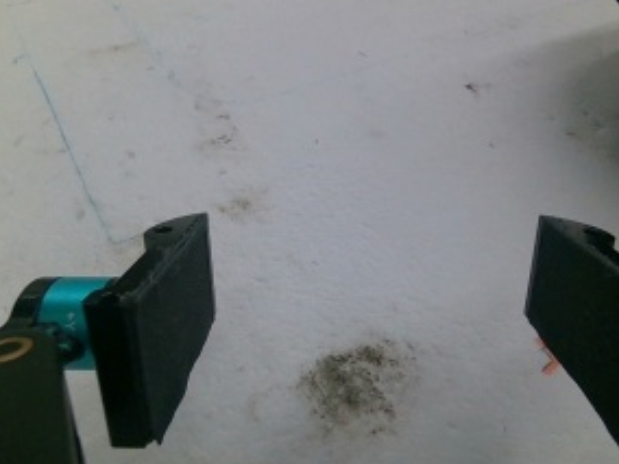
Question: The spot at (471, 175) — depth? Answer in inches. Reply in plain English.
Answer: Judging by eye, the spot at (471, 175) is 7.3 in from the camera.

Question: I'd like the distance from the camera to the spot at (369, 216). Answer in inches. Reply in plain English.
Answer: The camera sees the spot at (369, 216) at a depth of 6.6 in.

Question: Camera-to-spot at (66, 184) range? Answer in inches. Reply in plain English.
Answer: The spot at (66, 184) lies at roughly 6.9 in from the camera.

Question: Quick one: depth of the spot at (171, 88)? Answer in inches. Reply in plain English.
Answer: From the lens, the spot at (171, 88) is about 8.8 in away.

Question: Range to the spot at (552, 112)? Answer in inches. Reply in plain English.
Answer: The picture puts the spot at (552, 112) at a depth of 8.7 in.

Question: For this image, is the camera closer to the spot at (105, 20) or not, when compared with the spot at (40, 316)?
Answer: no

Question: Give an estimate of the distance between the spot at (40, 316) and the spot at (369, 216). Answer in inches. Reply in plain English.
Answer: As the crow flies, the spot at (40, 316) to the spot at (369, 216) is 4.4 in.

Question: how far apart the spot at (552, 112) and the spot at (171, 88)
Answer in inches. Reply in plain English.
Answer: The vector from the spot at (552, 112) to the spot at (171, 88) has a length of 7.1 in.

